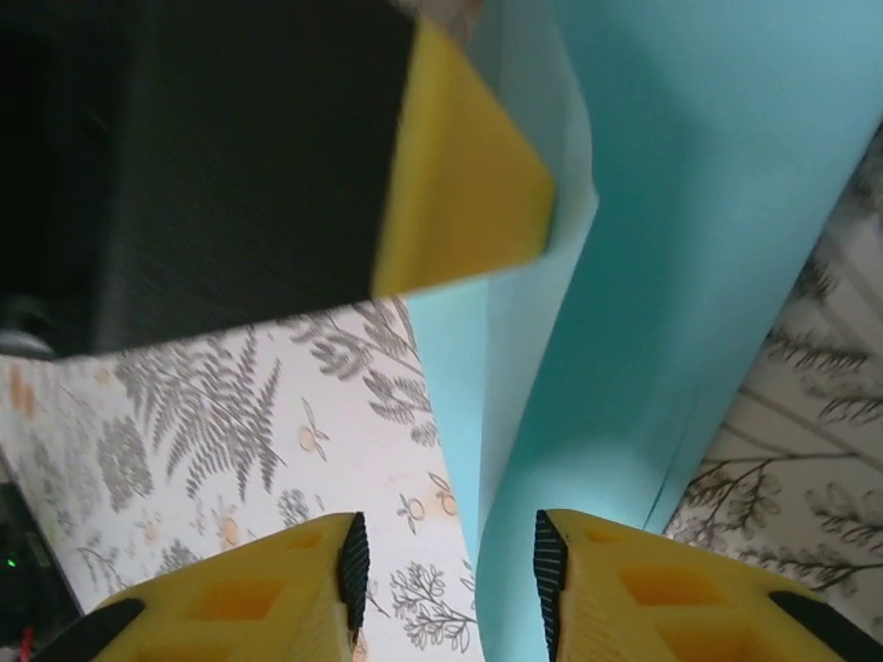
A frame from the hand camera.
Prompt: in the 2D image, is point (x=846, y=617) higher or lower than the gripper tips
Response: lower

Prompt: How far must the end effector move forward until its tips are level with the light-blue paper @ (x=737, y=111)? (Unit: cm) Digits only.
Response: 3.6

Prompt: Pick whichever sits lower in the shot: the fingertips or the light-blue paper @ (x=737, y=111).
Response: the fingertips

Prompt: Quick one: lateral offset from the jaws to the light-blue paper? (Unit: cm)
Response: 5.3 right

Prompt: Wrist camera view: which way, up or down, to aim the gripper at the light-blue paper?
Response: up

